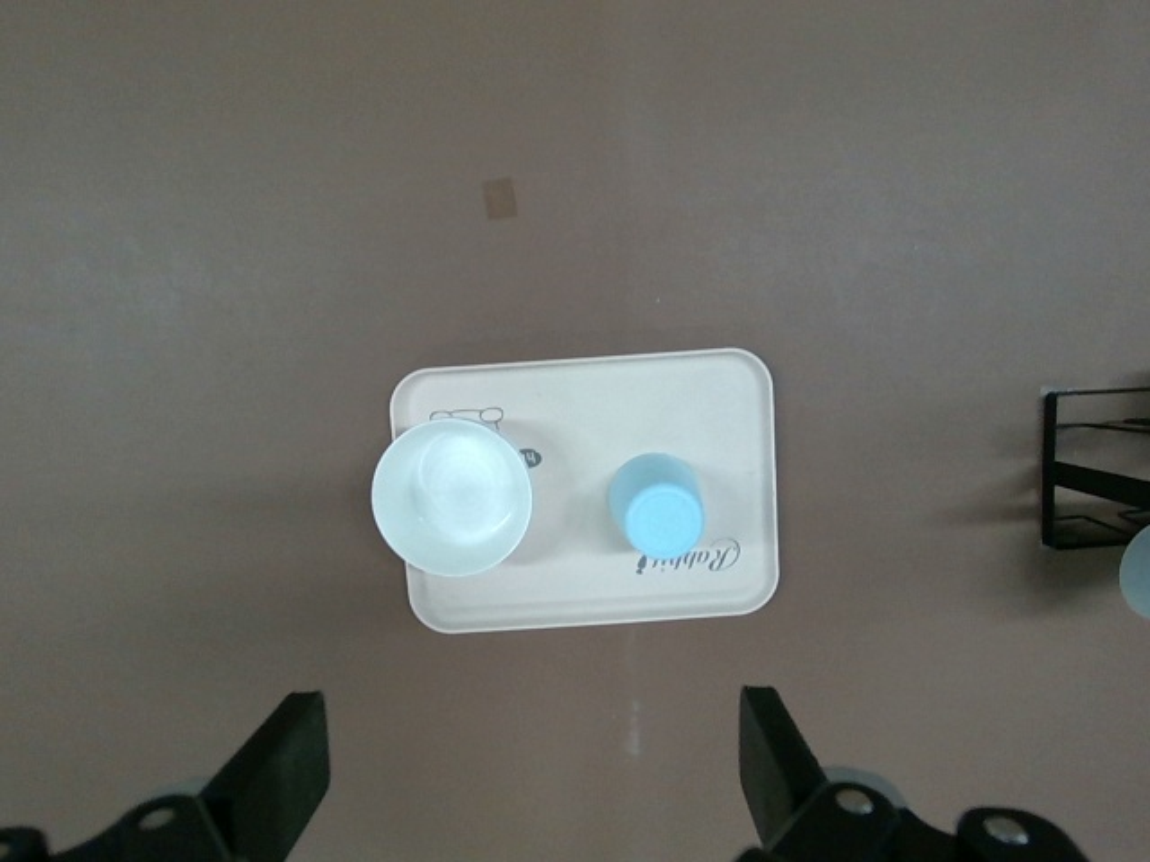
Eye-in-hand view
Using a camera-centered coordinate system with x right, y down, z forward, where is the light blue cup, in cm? (5.3, 4.5, 48.4)
